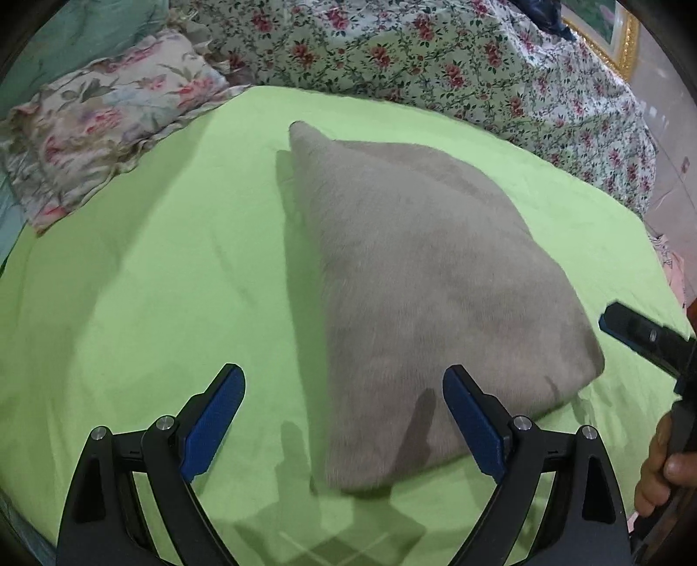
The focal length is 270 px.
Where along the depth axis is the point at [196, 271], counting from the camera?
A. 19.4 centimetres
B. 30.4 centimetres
A
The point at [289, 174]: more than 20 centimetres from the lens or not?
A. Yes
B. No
A
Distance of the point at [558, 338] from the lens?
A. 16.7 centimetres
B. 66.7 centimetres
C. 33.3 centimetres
A
